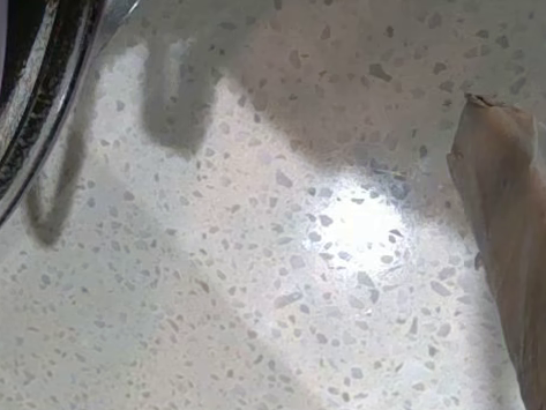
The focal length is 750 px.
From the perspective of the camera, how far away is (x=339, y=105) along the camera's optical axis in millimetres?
188

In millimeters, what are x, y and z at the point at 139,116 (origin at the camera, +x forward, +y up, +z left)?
(205, 25, 38)

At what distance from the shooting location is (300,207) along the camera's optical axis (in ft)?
0.670

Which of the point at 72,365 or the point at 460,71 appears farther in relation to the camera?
the point at 72,365

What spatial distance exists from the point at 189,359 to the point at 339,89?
104 millimetres

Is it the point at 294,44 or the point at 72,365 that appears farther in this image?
the point at 72,365

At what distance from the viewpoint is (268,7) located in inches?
7.11

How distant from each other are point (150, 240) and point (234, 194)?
1.31 inches

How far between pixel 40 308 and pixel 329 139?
0.399ft

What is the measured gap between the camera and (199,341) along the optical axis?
236 mm

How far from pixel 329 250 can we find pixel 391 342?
3.2 cm

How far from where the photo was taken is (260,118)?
0.195 meters

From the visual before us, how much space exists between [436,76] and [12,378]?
0.616 feet

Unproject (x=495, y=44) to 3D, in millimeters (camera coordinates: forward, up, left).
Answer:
(173, 36, -48)

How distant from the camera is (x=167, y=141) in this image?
0.206 m

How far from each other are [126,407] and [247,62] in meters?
0.134

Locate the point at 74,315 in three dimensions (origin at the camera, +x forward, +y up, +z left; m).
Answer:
(0.247, -0.037, 0.067)

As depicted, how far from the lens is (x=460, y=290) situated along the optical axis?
0.203 metres

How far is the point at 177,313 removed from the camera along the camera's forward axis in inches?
9.18

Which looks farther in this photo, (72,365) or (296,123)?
(72,365)

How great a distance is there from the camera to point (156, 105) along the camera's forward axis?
0.662 ft
